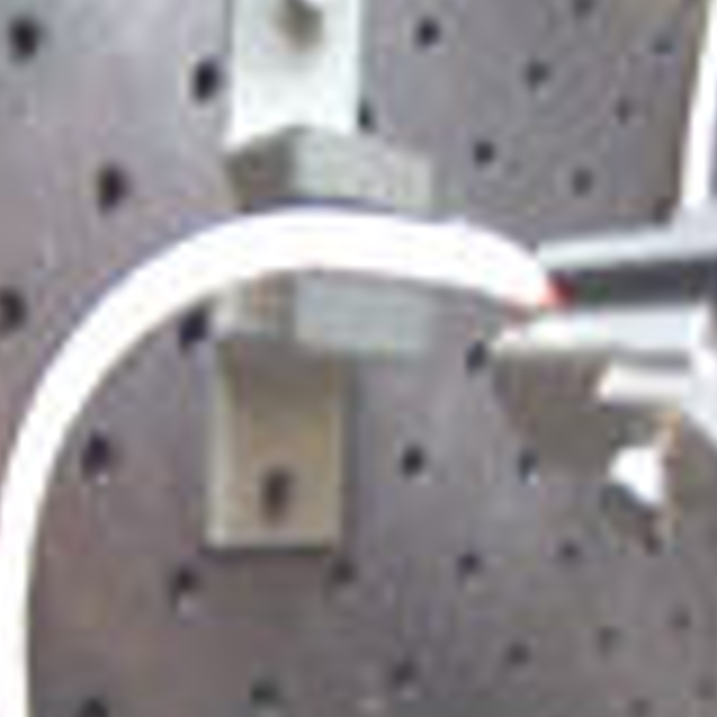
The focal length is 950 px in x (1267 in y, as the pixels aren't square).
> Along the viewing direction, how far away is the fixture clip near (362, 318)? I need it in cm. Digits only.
15.7
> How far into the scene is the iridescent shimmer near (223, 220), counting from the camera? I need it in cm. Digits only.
Iridescent shimmer not visible.
